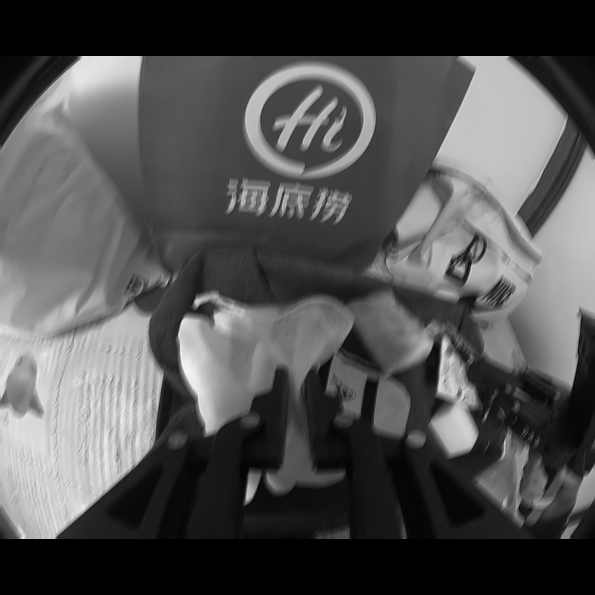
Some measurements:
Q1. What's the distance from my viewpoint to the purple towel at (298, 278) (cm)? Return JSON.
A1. {"value_cm": 20.9}

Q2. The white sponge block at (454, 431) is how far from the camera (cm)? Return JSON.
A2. {"value_cm": 15.0}

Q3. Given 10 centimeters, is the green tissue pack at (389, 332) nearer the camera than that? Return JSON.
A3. {"value": false}

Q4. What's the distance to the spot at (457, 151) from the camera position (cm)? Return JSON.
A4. {"value_cm": 24.9}

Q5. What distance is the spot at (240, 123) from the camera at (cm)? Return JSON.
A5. {"value_cm": 11.1}

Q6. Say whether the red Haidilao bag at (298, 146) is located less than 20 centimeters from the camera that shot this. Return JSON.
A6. {"value": true}

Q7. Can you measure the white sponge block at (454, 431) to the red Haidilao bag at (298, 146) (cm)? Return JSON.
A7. {"value_cm": 26.2}

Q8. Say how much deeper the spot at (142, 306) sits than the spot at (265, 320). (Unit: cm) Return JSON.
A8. {"value_cm": 4.0}

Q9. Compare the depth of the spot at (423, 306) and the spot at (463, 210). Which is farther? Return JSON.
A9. {"value": "spot at (423, 306)"}

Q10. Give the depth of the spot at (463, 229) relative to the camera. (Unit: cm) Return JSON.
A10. {"value_cm": 20.4}

